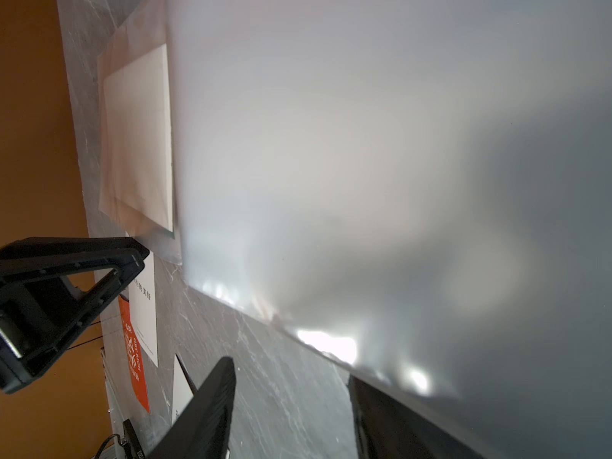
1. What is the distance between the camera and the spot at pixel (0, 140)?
Maybe 40.7 centimetres.
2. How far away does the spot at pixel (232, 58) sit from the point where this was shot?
8.6 centimetres from the camera.
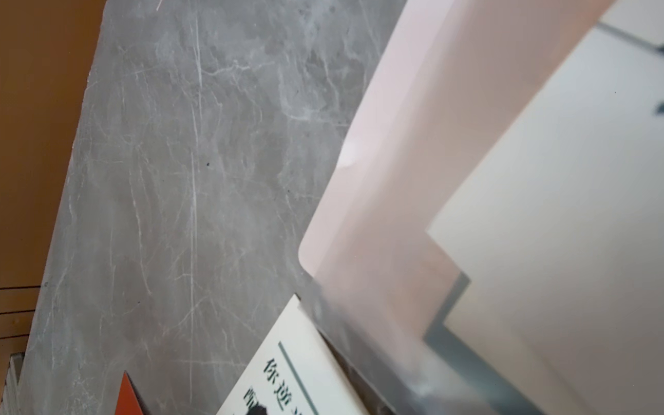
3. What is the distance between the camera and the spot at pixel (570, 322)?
Maybe 6.2 centimetres.
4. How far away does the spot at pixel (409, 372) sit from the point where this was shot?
9.8 centimetres from the camera.
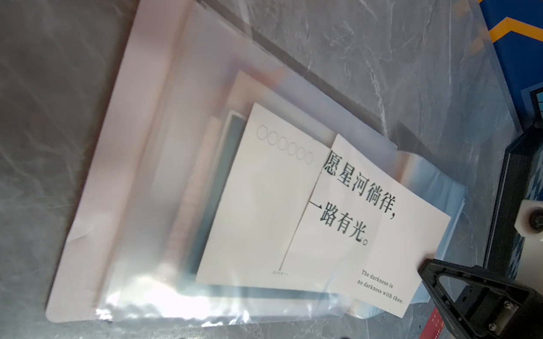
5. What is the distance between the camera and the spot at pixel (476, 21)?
Maybe 33.6 centimetres.
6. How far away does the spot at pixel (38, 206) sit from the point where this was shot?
11.1 centimetres from the camera.
